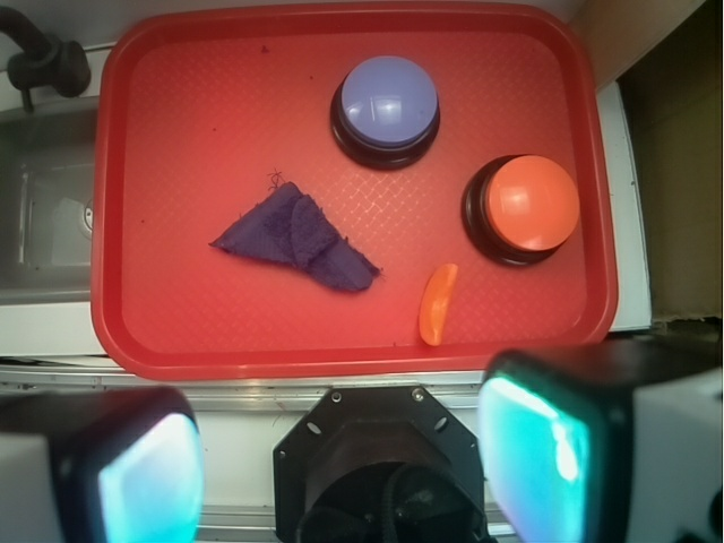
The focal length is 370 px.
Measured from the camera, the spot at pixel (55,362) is twenty-eight centimetres away.
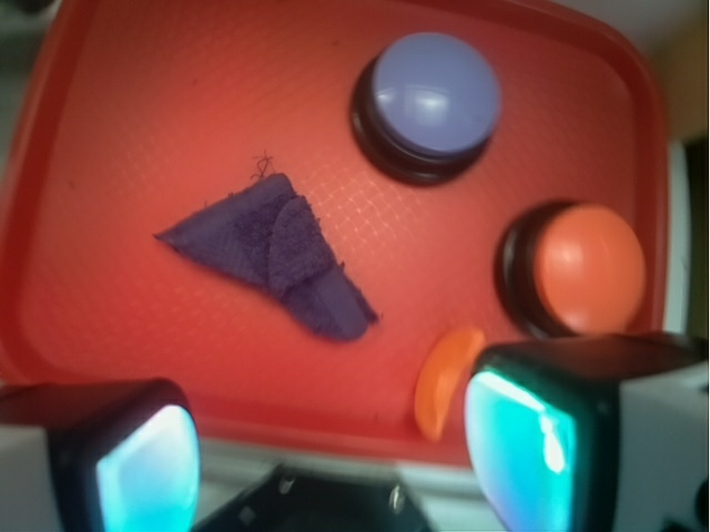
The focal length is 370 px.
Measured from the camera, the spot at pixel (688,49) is twenty-one centimetres away.
